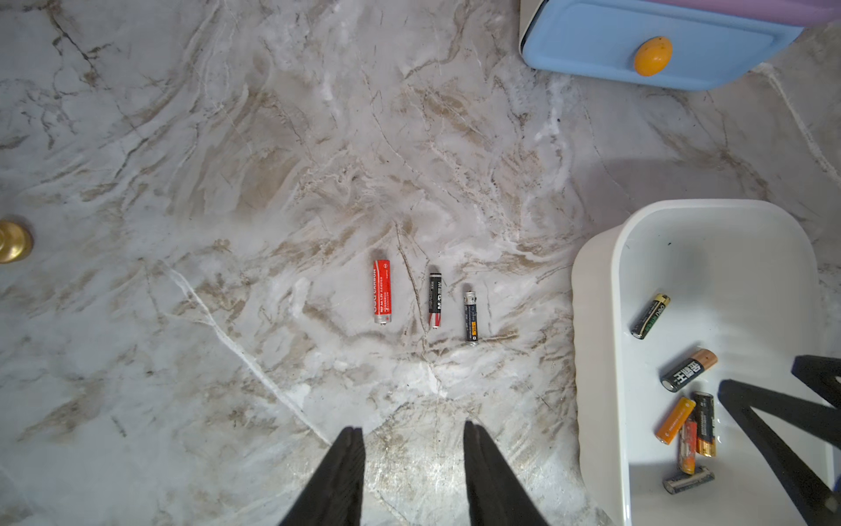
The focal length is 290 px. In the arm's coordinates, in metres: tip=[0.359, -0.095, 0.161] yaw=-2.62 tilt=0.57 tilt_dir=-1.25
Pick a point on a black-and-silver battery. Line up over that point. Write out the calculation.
Black-and-silver battery: pixel (471, 317)
Going straight down, the gripper lands at: (392, 354)
Gap right in the picture: about 0.065 m
Gap up in the picture: about 0.029 m
Picture right, in the arm's axes = (cos(yaw), sin(yaw)) = (cos(-2.62), sin(-2.62)) = (-0.867, -0.498)
Picture up, in the arm's axes = (-sin(yaw), cos(yaw)) = (0.498, -0.867)
Move = gap right * picture right + gap up * picture up = 0.065 * (-0.867, -0.498) + 0.029 * (0.498, -0.867) = (-0.042, -0.058) m
Target = tip + move = (0.359, -0.095) + (-0.042, -0.058) = (0.317, -0.153) m
Distance to move = sqrt((-0.042)^2 + (-0.058)^2) = 0.072 m
Lined up already (within 0.02 m)? 0.072 >= 0.02, so no
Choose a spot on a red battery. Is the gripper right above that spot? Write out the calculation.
Red battery: pixel (382, 292)
Going straight down, the gripper lands at: (392, 354)
Gap right in the picture: about -0.009 m
Gap up in the picture: about 0.048 m
Picture right, in the arm's axes = (cos(yaw), sin(yaw)) = (cos(-2.62), sin(-2.62)) = (-0.867, -0.498)
Picture up, in the arm's axes = (-sin(yaw), cos(yaw)) = (0.498, -0.867)
Move = gap right * picture right + gap up * picture up = -0.009 * (-0.867, -0.498) + 0.048 * (0.498, -0.867) = (0.032, -0.037) m
Target = tip + move = (0.359, -0.095) + (0.032, -0.037) = (0.391, -0.132) m
Distance to move = sqrt(0.032^2 + (-0.037)^2) = 0.049 m
Lined up (within 0.02 m)? 0.049 >= 0.02, so no
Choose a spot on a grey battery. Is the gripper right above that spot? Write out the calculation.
Grey battery: pixel (687, 479)
Going straight down, the gripper lands at: (392, 354)
Gap right in the picture: about 0.260 m
Gap up in the picture: about -0.105 m
Picture right, in the arm's axes = (cos(yaw), sin(yaw)) = (cos(-2.62), sin(-2.62)) = (-0.867, -0.498)
Picture up, in the arm's axes = (-sin(yaw), cos(yaw)) = (0.498, -0.867)
Move = gap right * picture right + gap up * picture up = 0.260 * (-0.867, -0.498) + (-0.105) * (0.498, -0.867) = (-0.278, -0.038) m
Target = tip + move = (0.359, -0.095) + (-0.278, -0.038) = (0.081, -0.133) m
Distance to move = sqrt((-0.278)^2 + (-0.038)^2) = 0.281 m
Lined up (within 0.02 m)? 0.281 >= 0.02, so no
